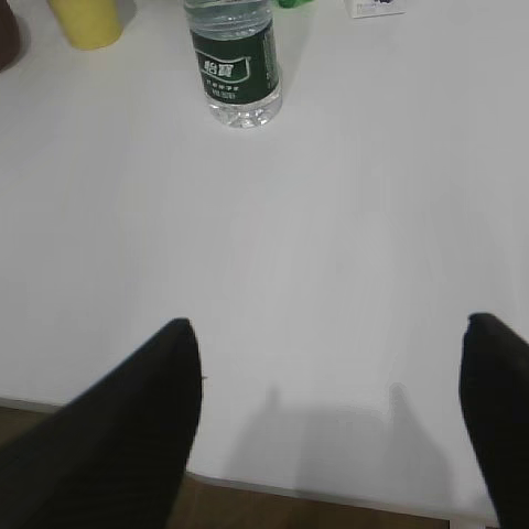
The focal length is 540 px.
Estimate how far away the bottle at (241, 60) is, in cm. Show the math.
True size ~ 5.5 cm
Edges: (198, 66), (276, 56)
Apparent size = sqrt((276 - 198)**2 + (66 - 56)**2) = 79 px
Depth = focal length * true size / apparent size = 540 * 5.5 / 79 = 37.6 cm
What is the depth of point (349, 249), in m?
0.35
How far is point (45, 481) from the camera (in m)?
0.06
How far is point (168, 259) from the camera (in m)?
0.35
